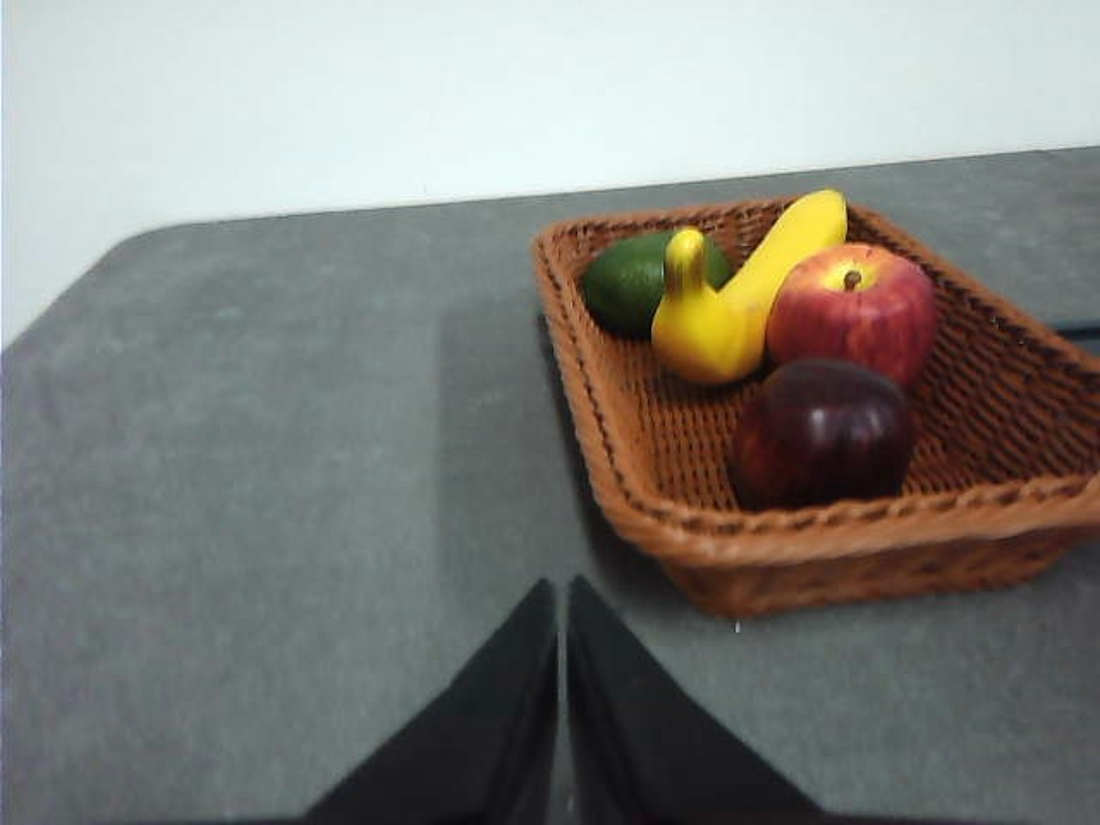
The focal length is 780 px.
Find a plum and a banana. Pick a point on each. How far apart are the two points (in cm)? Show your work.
Plum: at (822, 430), depth ~ 26.6 cm
Banana: at (743, 293), depth ~ 37.2 cm
Offset in the image plane ~ 6.3 cm
Depth offset = 37.2 - 26.6 = 10.6 cm
Total distance = sqrt(offset in the image plane**2 + depth offset**2) = sqrt(6.3**2 + 10.6**2) = 12.3 cm
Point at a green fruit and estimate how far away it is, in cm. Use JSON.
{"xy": [628, 281], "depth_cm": 41.5}
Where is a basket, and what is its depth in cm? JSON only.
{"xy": [662, 516], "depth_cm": 22.7}
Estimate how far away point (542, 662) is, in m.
0.10
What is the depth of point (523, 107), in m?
0.67
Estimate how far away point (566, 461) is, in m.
0.36
